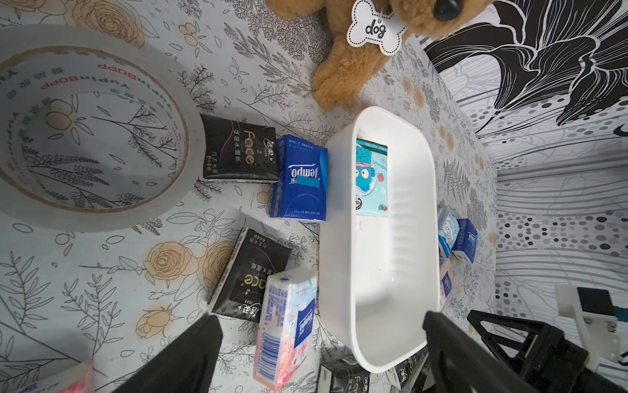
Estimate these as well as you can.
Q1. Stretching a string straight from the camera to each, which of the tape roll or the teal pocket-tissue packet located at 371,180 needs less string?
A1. the tape roll

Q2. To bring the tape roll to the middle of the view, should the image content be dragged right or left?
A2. right

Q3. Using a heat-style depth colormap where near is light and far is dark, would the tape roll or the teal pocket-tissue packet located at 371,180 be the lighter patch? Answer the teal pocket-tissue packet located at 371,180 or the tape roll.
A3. the tape roll

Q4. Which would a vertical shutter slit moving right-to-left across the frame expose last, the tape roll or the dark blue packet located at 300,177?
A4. the tape roll

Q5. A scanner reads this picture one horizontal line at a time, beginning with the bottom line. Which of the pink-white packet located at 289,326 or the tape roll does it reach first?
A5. the pink-white packet

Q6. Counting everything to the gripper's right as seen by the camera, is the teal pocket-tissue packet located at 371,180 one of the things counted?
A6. yes

